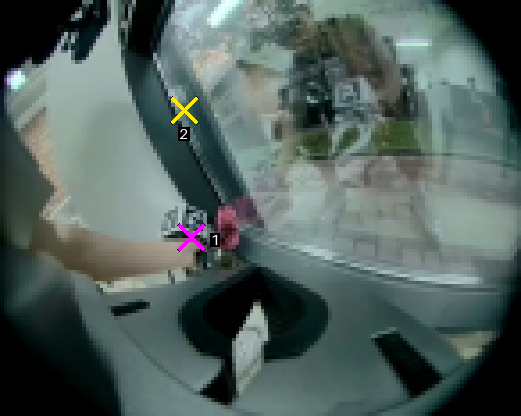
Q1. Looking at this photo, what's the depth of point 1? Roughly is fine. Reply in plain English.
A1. Estimated at 24cm.

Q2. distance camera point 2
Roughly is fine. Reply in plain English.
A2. Looks like 27cm.

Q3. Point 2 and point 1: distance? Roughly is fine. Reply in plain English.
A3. Looks like 35cm.

